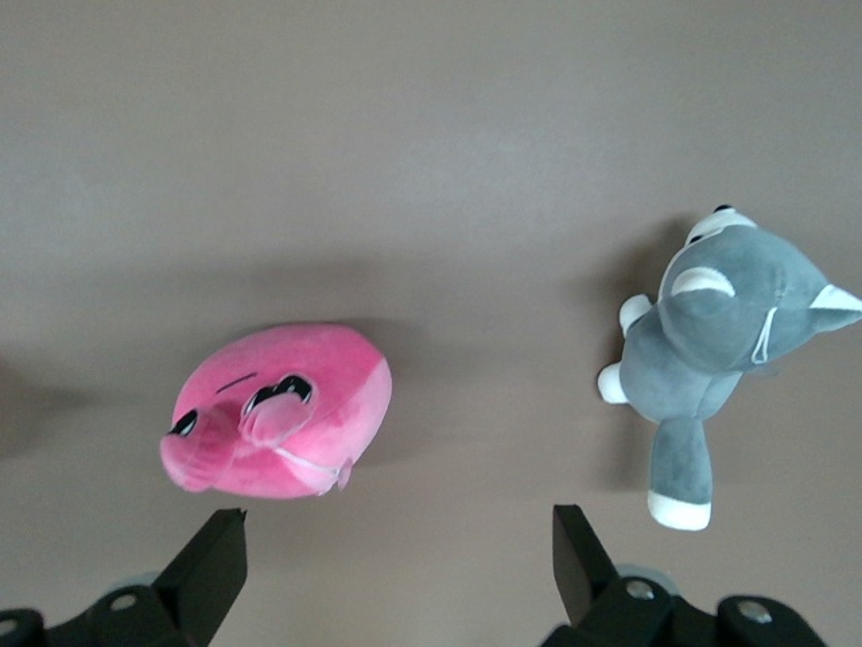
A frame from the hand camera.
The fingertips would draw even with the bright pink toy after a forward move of 16.9 centimetres.
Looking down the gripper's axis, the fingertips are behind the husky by 23.1 centimetres.
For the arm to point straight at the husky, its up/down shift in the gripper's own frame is 1.3 centimetres up.
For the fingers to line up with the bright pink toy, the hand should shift 8.9 centimetres left.
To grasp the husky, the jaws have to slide right.
